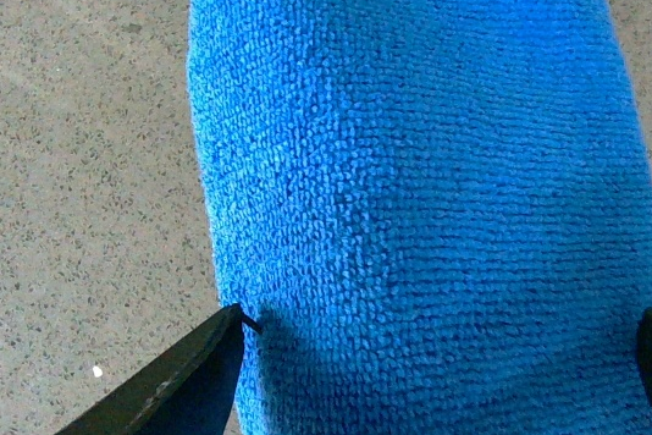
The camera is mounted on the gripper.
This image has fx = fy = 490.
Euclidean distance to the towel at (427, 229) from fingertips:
2.3 centimeters
